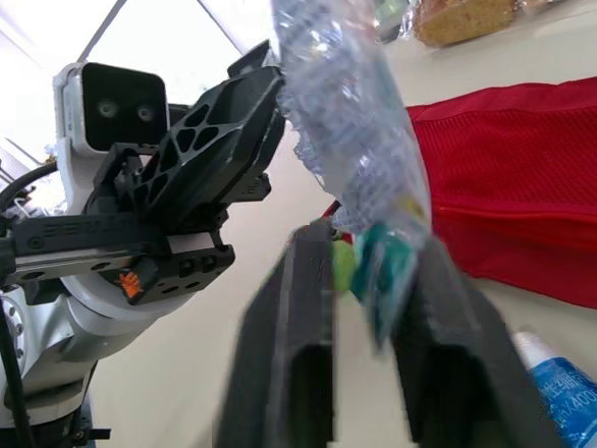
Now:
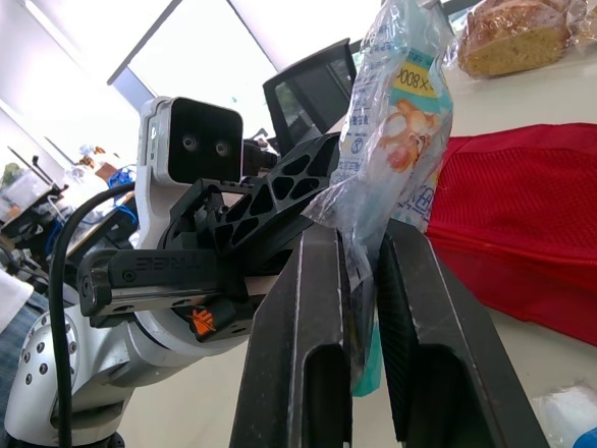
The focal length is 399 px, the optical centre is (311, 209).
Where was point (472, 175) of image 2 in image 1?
[428, 142]
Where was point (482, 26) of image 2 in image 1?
out of view
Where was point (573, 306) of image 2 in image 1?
[520, 259]
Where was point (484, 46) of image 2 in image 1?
[437, 14]
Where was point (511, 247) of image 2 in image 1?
[464, 208]
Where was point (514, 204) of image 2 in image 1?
[467, 166]
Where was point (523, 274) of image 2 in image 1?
[475, 233]
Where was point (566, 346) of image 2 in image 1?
[515, 297]
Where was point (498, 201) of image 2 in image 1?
[452, 164]
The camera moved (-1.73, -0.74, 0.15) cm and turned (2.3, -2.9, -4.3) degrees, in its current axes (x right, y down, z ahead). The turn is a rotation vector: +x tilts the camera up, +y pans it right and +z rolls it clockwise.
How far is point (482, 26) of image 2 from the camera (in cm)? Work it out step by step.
In image 1: out of view, so can't triangulate
Estimated depth ≈ 50.5 cm
